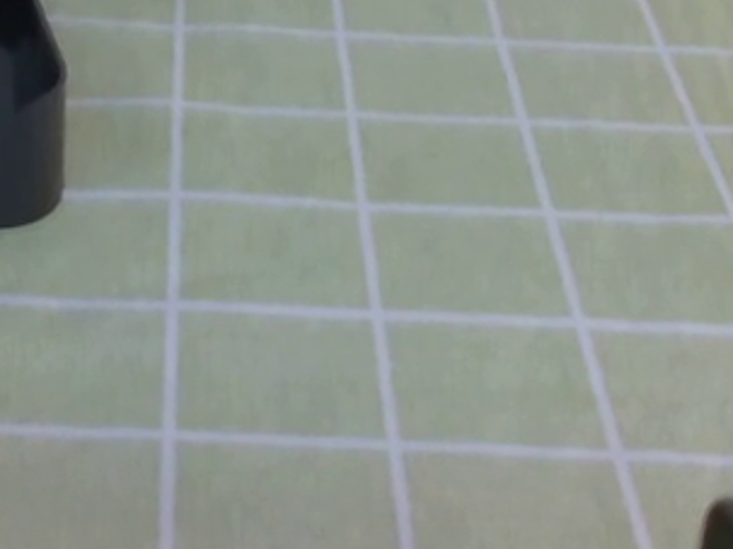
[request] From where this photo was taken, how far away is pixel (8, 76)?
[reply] 397 millimeters
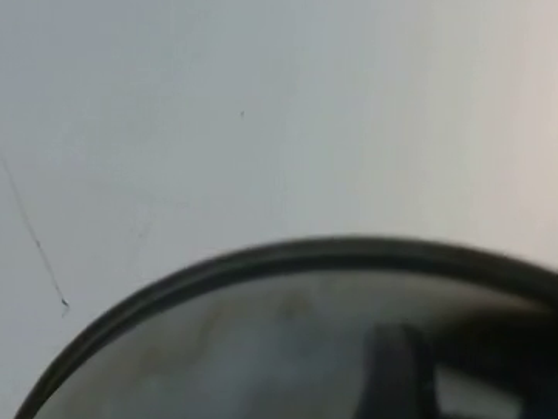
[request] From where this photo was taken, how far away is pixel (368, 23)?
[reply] 550 millimeters
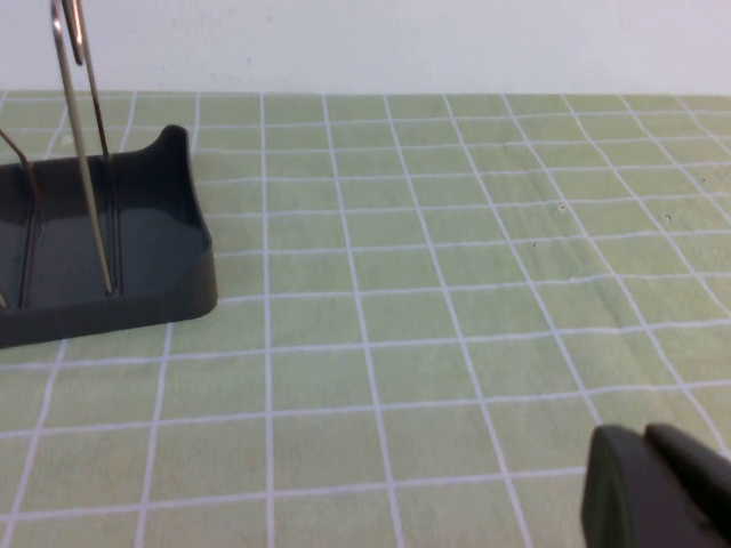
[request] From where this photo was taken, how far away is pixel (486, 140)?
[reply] 514 millimeters
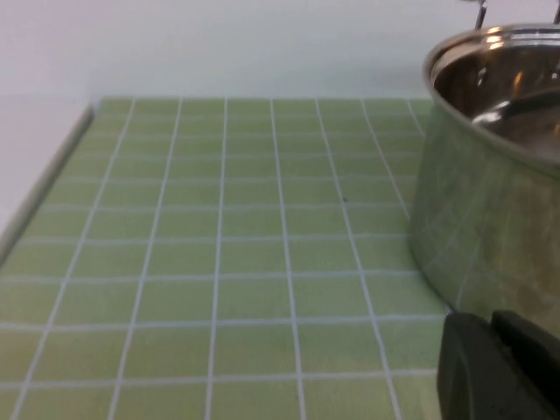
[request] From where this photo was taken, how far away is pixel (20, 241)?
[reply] 393 millimeters
